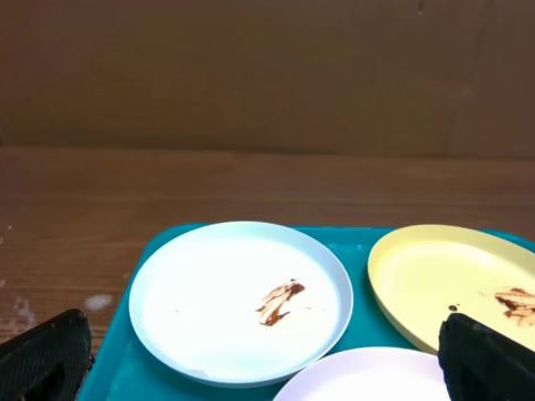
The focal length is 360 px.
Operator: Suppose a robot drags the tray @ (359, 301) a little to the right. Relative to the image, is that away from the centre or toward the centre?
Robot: away from the centre
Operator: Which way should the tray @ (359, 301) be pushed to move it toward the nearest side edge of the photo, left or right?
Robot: right
